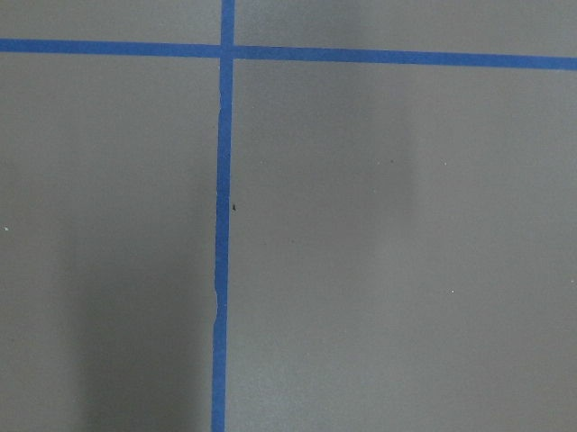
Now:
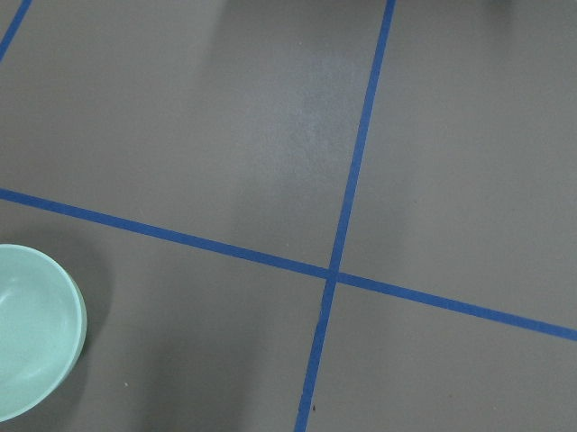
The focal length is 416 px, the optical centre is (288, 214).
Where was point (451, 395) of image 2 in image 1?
[390, 162]
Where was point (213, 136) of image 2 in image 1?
out of view
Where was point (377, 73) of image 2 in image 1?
out of view
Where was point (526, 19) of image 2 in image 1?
out of view
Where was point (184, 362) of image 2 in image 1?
[70, 188]
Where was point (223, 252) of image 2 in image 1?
[83, 50]
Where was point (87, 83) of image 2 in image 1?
out of view
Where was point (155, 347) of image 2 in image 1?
[31, 179]
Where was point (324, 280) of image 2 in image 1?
[217, 59]
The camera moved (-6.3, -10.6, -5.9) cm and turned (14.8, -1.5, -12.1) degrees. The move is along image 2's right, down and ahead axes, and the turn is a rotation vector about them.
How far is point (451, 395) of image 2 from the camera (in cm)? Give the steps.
Match in image 1: (390, 162)
Lens distortion: small
Corrected for the turn = (390, 162) rotated by (-14.8, 1.5, 12.1) degrees = (400, 293)
Parallax in y = 293 - 395 = -102 px
Pixels from centre = 293 - 214 = 79 px
Depth = (focal length * move down - pixels from centre * move ahead) / parallax = (416 * (-10.6) - 79 * (-5.9)) / (-102) = (-4409.6 - (-466.1)) / (-102) = -3943.5 / (-102) = 38.7 cm
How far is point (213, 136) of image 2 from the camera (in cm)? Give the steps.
Match in image 1: out of view, so can't triangulate
Depth by eye ≈ 43.4 cm
